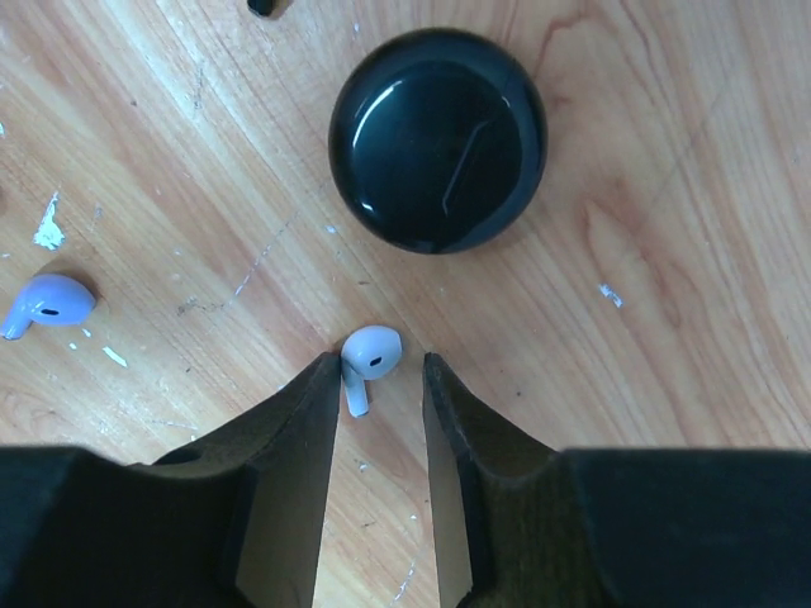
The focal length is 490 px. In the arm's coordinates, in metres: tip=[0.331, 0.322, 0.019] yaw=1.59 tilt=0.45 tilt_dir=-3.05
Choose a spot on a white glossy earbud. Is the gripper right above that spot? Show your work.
White glossy earbud: pixel (373, 348)
Spot straight below the gripper: (380, 365)
Gap right in the image ~ -0.002 m
Gap up in the image ~ 0.006 m
Image right, in the arm's axes = (cos(yaw), sin(yaw)) = (cos(1.59), sin(1.59)) = (-0.019, 1.000)
Image up, in the arm's axes = (-sin(yaw), cos(yaw)) = (-1.000, -0.019)
Move = gap right * image right + gap up * image up = -0.002 * (-0.019, 1.000) + 0.006 * (-1.000, -0.019) = (-0.006, -0.002) m
New position = tip + move = (0.331, 0.322) + (-0.006, -0.002) = (0.325, 0.320) m
Distance to move = sqrt((-0.006)**2 + (-0.002)**2) = 0.006 m
Lined up (within 0.02 m)? 0.006 < 0.02, so yes
